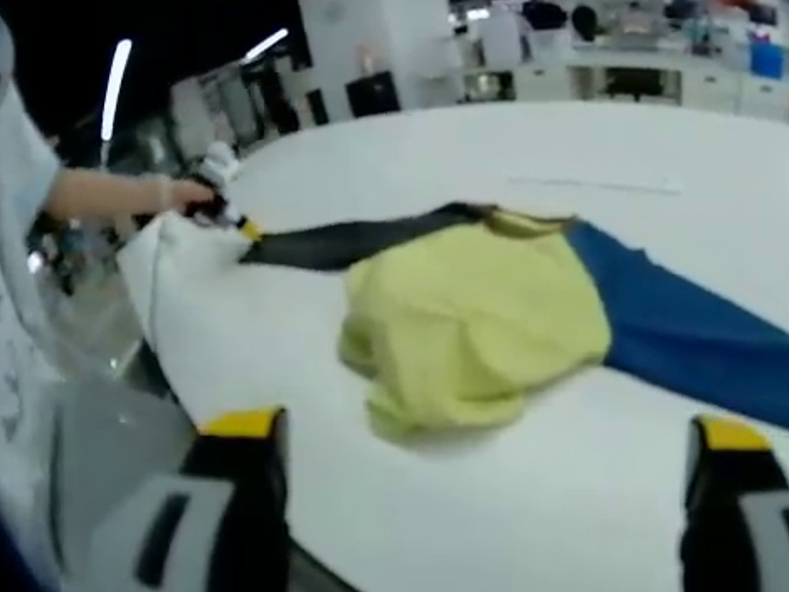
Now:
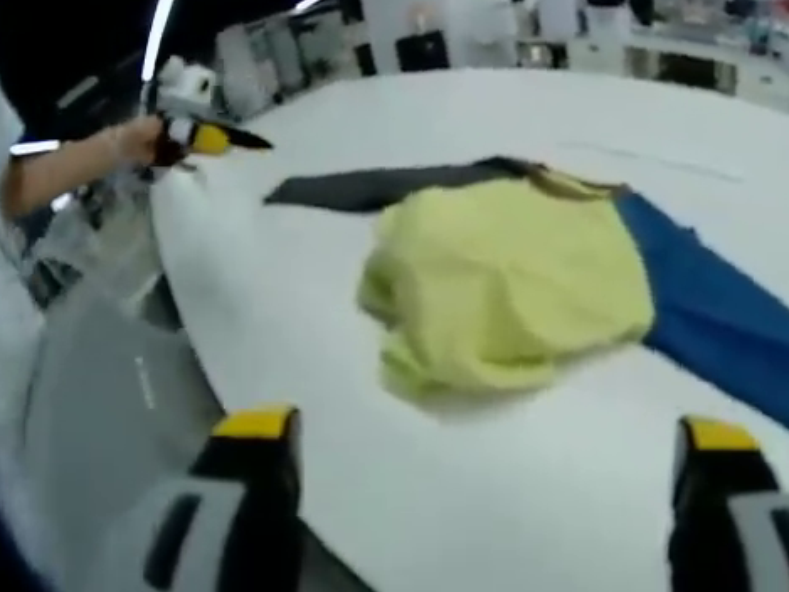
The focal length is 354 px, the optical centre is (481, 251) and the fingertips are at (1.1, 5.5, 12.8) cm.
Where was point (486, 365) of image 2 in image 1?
[462, 403]
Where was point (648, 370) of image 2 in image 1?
[610, 389]
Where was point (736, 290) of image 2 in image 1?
[688, 300]
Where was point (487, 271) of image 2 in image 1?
[452, 320]
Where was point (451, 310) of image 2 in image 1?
[424, 357]
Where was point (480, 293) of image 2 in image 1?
[448, 340]
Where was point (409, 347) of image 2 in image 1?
[390, 395]
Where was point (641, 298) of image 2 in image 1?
[598, 324]
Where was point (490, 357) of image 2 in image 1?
[464, 396]
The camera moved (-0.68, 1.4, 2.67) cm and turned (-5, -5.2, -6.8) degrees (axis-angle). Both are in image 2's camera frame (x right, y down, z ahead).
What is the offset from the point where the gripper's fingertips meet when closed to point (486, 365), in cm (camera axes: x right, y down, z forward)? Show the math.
Match in image 1: (462, 403)
Lens distortion: small
Without the rotation = (462, 403) rotated by (5, 5.2, 6.8) degrees = (479, 366)
Parallax in x = 479 - 486 = -7 px, too small to triangulate
Estimated depth ~ 22.3 cm
Right of the camera ~ 0.4 cm
Down from the camera ~ 7.4 cm
From the fingertips = (right, down, depth) - fingertips = (0.4, 7.4, 22.3) - (1.1, 5.5, 12.8) = (-0.7, 1.9, 9.5) cm
Between the fingers? no
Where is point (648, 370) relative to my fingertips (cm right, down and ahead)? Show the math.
Match in image 1: (610, 389)
Lens distortion: too large to triangulate
Estimated depth ~ 22.1 cm
Right of the camera ~ 11.9 cm
Down from the camera ~ 8.5 cm
From the fingertips = (right, down, depth) - fingertips = (11.9, 8.5, 22.1) - (1.1, 5.5, 12.8) = (10.8, 3.0, 9.3) cm
Between the fingers? no
